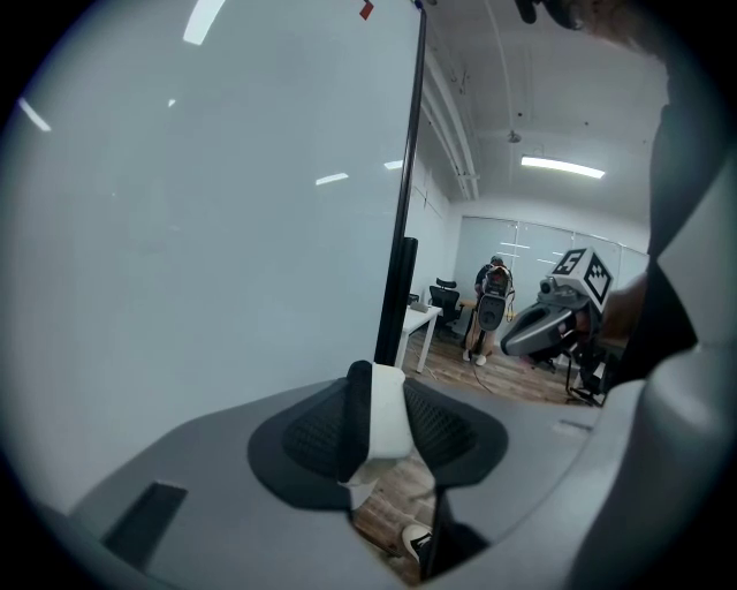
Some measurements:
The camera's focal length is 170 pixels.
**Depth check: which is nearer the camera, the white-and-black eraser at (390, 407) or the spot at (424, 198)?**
the white-and-black eraser at (390, 407)

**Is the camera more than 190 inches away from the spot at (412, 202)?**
no

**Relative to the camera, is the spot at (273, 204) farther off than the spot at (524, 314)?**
no

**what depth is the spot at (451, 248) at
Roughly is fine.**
120 inches

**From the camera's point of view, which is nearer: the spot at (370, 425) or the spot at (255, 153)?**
the spot at (255, 153)

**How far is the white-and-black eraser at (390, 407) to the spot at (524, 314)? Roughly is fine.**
11 inches

